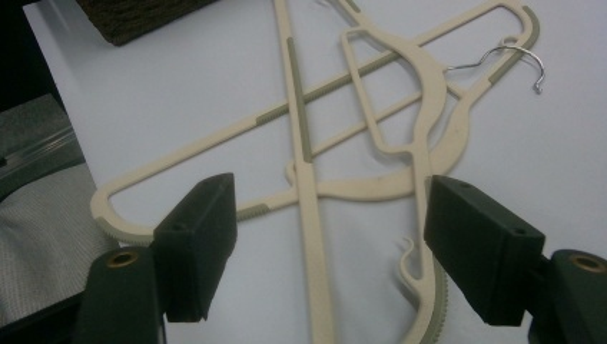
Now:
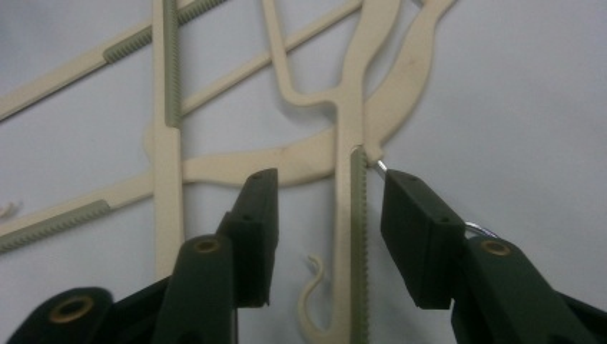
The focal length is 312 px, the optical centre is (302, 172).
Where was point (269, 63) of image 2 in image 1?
[364, 129]
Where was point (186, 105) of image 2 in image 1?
[313, 151]
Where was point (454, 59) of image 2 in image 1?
[484, 130]
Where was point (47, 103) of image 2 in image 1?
[220, 147]
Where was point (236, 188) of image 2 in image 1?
[350, 201]
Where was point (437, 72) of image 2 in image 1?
[473, 137]
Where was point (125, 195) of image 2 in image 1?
[279, 202]
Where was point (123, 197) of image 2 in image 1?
[278, 202]
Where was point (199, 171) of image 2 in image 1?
[326, 189]
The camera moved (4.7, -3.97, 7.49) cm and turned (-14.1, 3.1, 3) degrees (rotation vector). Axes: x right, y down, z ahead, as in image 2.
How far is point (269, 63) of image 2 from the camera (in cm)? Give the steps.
In image 1: (364, 129)
Lens distortion: small
Without the rotation = (364, 129) rotated by (14.1, -3.1, -3) degrees = (346, 44)
Disparity in x = 346 - 269 = 77 px
Pixels from centre = 346 - 302 = 44 px
Depth = (focal length * move right - pixels from centre * move ahead) / disparity = (312 * 4.7 - 44 * 7.49) / 77 = (1466.4 - 329.56) / 77 = 1136.84 / 77 = 14.8 cm
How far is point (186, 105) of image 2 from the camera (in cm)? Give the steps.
In image 1: (313, 151)
Lens distortion: small
Without the rotation = (313, 151) rotated by (14.1, -3.1, -3) degrees = (293, 71)
Disparity in x = 293 - 186 = 107 px
Pixels from centre = 293 - 302 = -9 px
Depth = (focal length * move right - pixels from centre * move ahead) / disparity = (312 * 4.7 - (-9) * 7.49) / 107 = (1466.4 - (-67.41)) / 107 = 1533.81 / 107 = 14.3 cm
